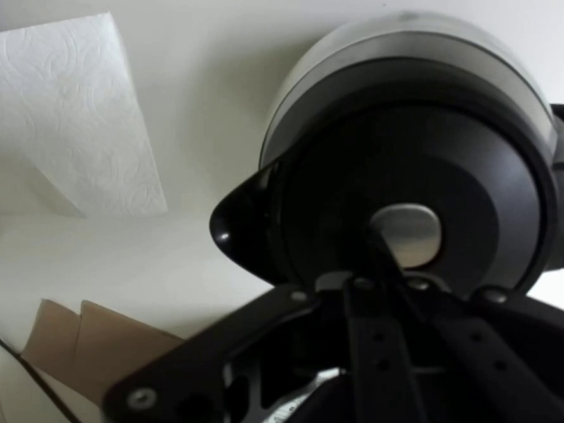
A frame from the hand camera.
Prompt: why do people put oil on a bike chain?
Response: it cuts down friction and helps keep the chain from rusting.

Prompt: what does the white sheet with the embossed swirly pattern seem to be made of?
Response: paper

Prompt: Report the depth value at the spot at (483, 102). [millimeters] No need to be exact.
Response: 156

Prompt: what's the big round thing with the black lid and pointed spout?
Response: a kettle

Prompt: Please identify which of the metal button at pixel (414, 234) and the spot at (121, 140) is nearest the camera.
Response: metal button at pixel (414, 234)

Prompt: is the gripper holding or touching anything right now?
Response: it's right over the shiny button on the lid and looks like it may be touching it.

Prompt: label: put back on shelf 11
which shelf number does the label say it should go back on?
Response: it should go back on shelf 11.

